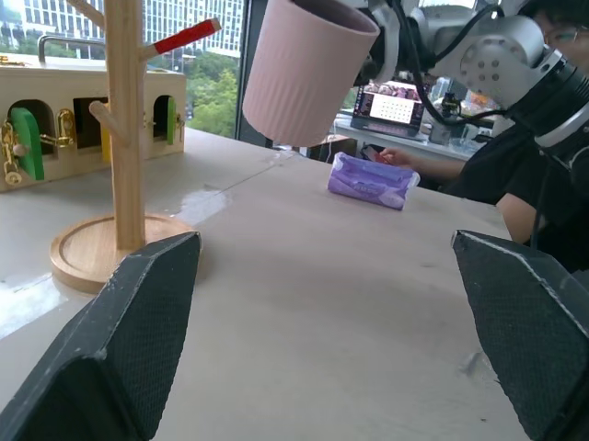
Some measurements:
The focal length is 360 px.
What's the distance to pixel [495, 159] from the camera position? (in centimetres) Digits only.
82.6

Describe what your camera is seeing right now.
Between two dark gripper fingers, a pale tabletop holds a wooden stand, a wooden box with small doors and latches, and a purple packet, while a robot arm holds a pink cup and a person sits at the right by the windows.

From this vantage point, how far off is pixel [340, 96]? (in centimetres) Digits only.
29.6

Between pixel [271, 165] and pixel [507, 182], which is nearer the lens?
pixel [271, 165]

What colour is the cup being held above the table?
The cup is pink.

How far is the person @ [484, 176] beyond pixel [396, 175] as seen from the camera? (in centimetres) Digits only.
29.5

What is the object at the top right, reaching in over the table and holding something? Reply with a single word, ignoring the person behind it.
Robot

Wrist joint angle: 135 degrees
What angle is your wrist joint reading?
Your wrist joint reads 135 degrees.

